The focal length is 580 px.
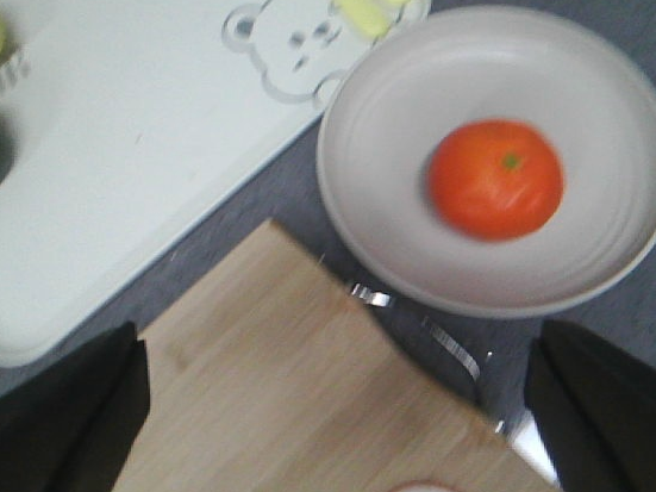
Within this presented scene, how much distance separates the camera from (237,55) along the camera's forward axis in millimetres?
397

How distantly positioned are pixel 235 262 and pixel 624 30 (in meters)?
0.28

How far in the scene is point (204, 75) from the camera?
396 millimetres

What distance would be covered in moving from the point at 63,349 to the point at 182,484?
112mm

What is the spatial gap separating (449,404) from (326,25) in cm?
25.6

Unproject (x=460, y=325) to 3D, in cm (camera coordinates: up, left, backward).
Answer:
(-4.5, -7.5, -33.2)

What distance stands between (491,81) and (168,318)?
244 mm

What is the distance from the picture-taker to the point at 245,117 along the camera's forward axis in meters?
0.38

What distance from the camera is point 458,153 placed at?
12.08 inches

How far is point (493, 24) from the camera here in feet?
1.16

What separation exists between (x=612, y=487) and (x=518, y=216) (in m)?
0.23

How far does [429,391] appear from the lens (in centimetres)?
31.4

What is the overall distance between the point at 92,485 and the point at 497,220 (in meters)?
0.25

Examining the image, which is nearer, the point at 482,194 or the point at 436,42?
the point at 482,194

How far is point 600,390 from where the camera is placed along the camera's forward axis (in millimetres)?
87

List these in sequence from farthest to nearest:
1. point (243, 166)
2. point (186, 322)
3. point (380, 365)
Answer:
point (243, 166), point (186, 322), point (380, 365)

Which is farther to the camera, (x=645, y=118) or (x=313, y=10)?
(x=313, y=10)

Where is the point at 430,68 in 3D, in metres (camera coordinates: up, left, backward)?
(0.113, -0.065, -0.369)

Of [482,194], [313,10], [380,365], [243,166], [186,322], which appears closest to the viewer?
[482,194]

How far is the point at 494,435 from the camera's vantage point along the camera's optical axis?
305mm

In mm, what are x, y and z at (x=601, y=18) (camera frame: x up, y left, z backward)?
(145, -175, -369)

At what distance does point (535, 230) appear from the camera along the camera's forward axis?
1.011 ft

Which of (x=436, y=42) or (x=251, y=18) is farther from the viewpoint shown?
(x=251, y=18)
